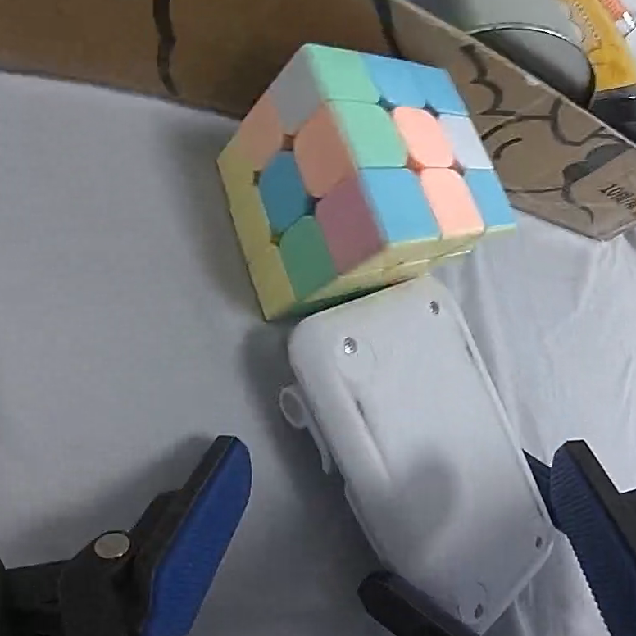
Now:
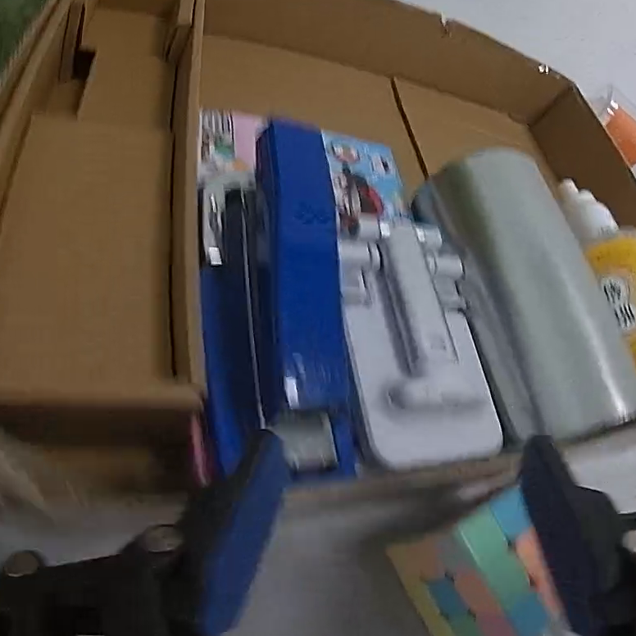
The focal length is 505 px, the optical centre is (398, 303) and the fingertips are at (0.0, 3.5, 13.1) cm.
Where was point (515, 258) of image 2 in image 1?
out of view
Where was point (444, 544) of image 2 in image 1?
[283, 83]
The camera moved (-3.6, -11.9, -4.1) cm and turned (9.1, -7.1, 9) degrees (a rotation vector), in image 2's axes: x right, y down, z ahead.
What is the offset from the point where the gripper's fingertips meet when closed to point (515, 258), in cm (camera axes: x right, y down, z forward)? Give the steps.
Same point in image 1: out of view, so can't triangulate
Depth by eye ≈ 23.3 cm
Right of the camera = (x - centre x) × depth / focal length = (515 - 398) × 23.3 / 505 = 5.4 cm
Down from the camera = (y - centre y) × depth / focal length = (258 - 303) × 23.3 / 505 = -2.1 cm
From the fingertips = (right, down, depth) - fingertips = (5.4, -2.1, 23.3) - (0.0, 3.5, 13.1) = (5.4, -5.6, 10.2) cm
Would closing now pinch that exact spot? no
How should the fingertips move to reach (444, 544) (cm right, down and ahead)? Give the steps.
Same point in image 1: (283, 83)
Lens distortion: too large to triangulate
Depth by eye ≈ 16.6 cm
Right of the camera ≈ 1.6 cm
Down from the camera ≈ 8.7 cm
From the fingertips = (right, down, depth) - fingertips = (1.6, 8.7, 16.6) - (0.0, 3.5, 13.1) = (1.6, 5.2, 3.5) cm
Would closing now pinch that exact spot? no
